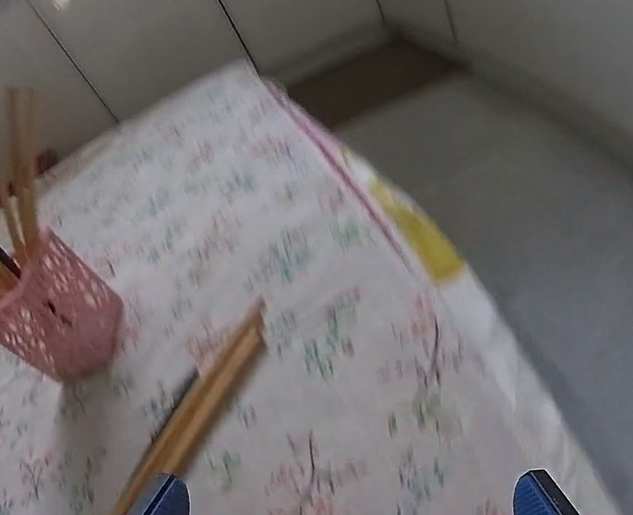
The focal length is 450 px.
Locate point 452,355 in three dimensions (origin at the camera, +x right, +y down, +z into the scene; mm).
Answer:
(65, 46, 205)

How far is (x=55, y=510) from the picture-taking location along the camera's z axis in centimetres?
24.9

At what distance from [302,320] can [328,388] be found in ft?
0.165

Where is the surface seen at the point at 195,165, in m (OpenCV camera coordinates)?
(-0.128, -0.101, 0.465)

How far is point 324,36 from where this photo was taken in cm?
121.3

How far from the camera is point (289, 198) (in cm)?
35.3

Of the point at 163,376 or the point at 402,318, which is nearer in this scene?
the point at 402,318

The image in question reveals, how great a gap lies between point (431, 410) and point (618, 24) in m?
0.600

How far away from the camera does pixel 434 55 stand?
3.696ft

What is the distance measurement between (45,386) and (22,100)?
244 millimetres

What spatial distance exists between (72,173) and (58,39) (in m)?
0.599

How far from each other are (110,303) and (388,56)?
1124 millimetres

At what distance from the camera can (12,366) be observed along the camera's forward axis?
392 mm

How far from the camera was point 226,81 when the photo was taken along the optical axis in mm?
603

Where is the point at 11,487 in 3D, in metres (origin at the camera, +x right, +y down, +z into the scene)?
(-0.268, 0.175, 0.282)

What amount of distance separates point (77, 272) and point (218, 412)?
173 millimetres

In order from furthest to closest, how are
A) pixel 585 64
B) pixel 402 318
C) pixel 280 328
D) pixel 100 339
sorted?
pixel 585 64 → pixel 100 339 → pixel 280 328 → pixel 402 318

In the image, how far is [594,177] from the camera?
0.656 m

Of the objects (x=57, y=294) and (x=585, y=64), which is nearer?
(x=57, y=294)

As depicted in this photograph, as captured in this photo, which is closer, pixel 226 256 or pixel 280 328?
pixel 280 328

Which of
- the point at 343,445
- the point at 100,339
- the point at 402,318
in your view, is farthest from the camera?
the point at 100,339

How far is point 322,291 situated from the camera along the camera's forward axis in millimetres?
272

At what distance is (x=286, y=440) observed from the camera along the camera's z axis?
217mm
